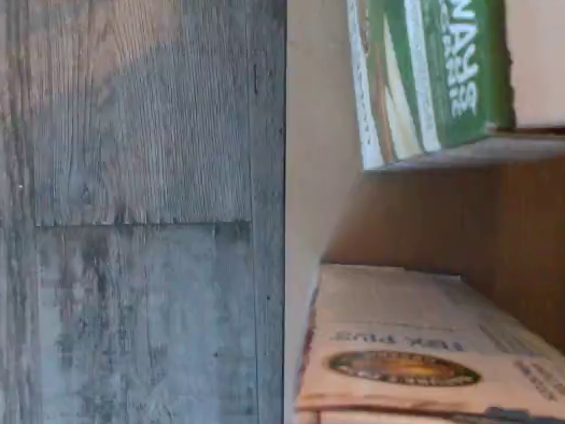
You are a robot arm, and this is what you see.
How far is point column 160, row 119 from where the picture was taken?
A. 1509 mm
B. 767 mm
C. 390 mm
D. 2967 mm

C

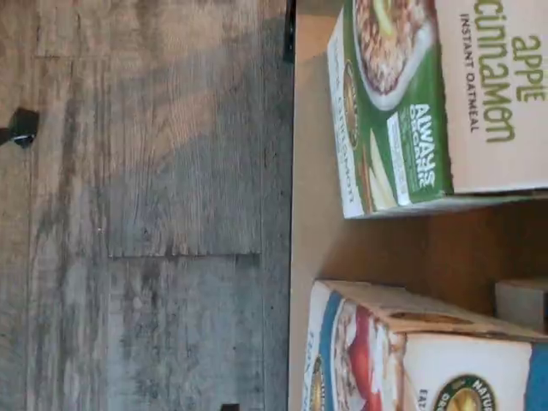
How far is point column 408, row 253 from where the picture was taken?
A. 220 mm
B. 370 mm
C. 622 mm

B

